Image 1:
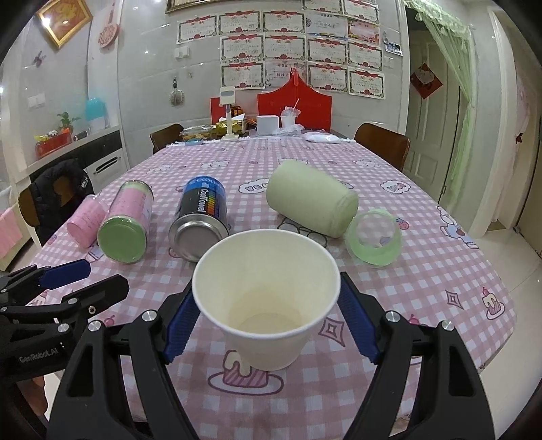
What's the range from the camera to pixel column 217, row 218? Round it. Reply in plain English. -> Roughly 8 inches from the viewpoint.
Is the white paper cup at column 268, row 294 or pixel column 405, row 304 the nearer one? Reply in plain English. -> Looks like the white paper cup at column 268, row 294.
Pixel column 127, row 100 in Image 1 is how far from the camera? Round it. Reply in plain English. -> The depth is 43 inches.
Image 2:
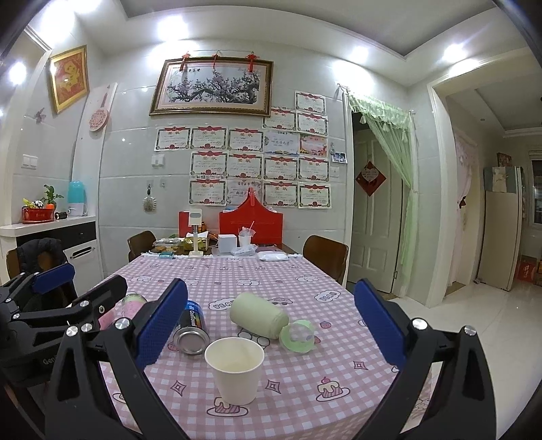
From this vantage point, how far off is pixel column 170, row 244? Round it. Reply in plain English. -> Estimated at 41 inches.
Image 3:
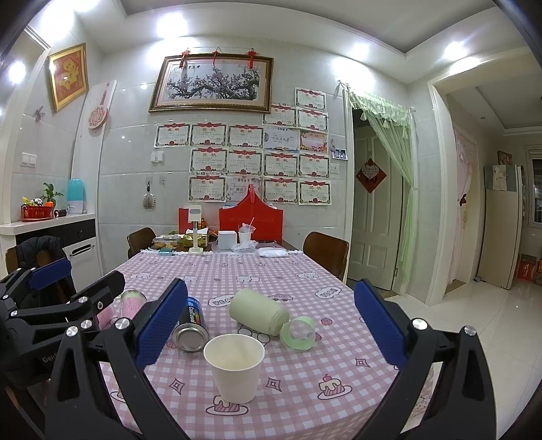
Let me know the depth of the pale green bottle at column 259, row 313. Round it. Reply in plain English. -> I'd estimate 15 inches.
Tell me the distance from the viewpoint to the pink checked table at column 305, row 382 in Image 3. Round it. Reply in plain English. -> Around 10 inches.
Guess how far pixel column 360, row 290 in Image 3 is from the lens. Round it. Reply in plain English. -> It's roughly 4 inches from the lens.
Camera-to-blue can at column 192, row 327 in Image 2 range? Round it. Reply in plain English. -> Around 12 inches.
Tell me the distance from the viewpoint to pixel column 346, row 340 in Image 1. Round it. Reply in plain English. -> About 6 inches.
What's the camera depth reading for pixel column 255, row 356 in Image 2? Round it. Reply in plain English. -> 10 inches or so.
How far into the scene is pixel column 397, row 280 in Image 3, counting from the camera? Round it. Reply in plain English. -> 79 inches, roughly.
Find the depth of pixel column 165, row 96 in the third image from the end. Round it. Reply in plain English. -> I'd say 44 inches.
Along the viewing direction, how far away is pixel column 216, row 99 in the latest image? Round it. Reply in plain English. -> Roughly 54 inches.
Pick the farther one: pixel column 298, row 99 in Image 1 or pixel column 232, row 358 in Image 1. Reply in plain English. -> Pixel column 298, row 99 in Image 1 is farther.
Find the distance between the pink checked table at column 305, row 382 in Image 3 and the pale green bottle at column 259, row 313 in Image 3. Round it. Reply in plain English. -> roughly 6 inches
